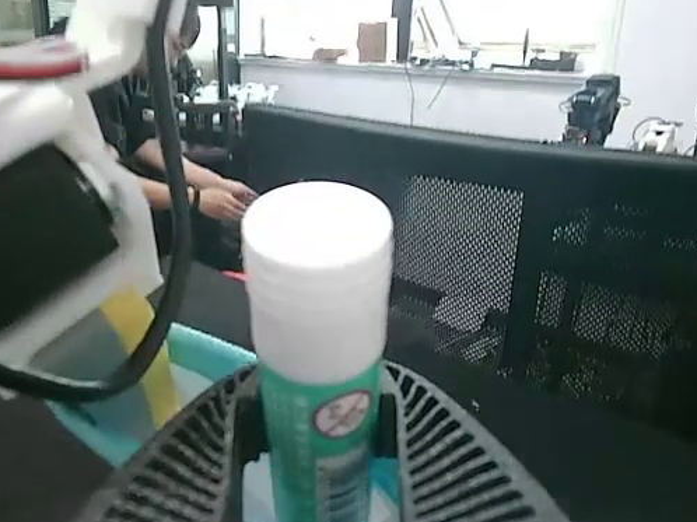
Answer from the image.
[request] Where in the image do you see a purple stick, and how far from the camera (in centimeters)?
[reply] No purple stick in view.
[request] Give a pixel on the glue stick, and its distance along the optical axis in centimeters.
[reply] x=317, y=358, 10 centimetres
